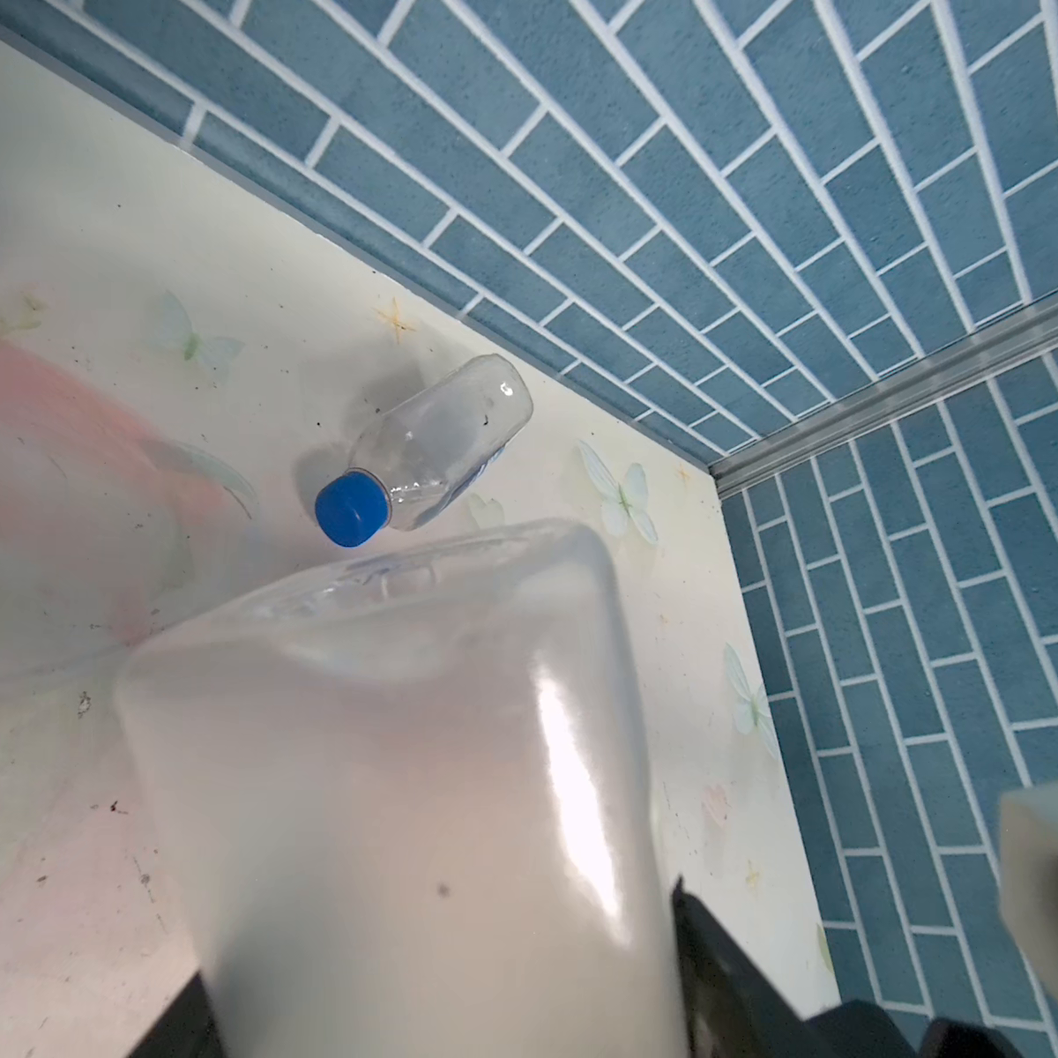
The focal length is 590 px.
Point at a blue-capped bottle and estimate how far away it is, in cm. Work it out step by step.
Location: (425, 450)
Edges: (385, 413), (460, 494)
Span in pixels = √((460 - 385)² + (494 - 413)²) = 110 px
True span ≈ 5.4 cm
Depth = focal length · true span / span in pixels = 590 · 5.4 / 110 = 29.0 cm
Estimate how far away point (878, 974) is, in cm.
57.3
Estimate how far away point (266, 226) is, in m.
0.350
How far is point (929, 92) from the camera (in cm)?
36.6
